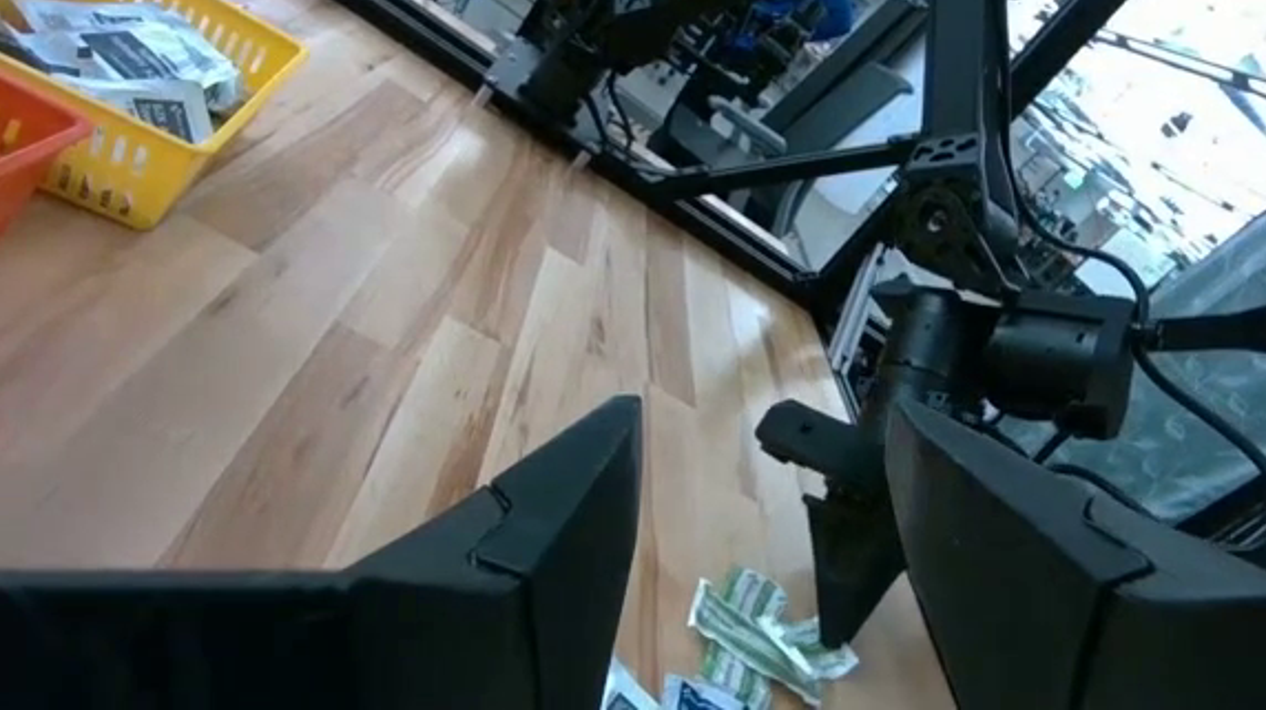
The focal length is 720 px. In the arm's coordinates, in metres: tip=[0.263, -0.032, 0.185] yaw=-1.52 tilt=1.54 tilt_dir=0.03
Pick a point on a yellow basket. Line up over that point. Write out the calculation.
Yellow basket: pixel (131, 169)
Going straight down, the gripper lands: below the image
Gap right in the image ≈ -0.200 m
Gap up in the image ≈ 0.193 m
Image right, in the arm's axes = (cos(yaw), sin(yaw)) = (cos(-1.52), sin(-1.52)) = (0.051, -0.999)
Image up, in the arm's axes = (-sin(yaw), cos(yaw)) = (0.999, 0.051)
Move = gap right × image right + gap up × image up = -0.200 × (0.051, -0.999) + 0.193 × (0.999, 0.051) = (0.183, 0.210) m
Target = tip + move = (0.263, -0.032) + (0.183, 0.210) = (0.446, 0.178) m
Distance to move = √(0.183² + 0.210²) = 0.279 m
Lined up before the move (within 0.02 m)? 0.279 ≥ 0.02, so no
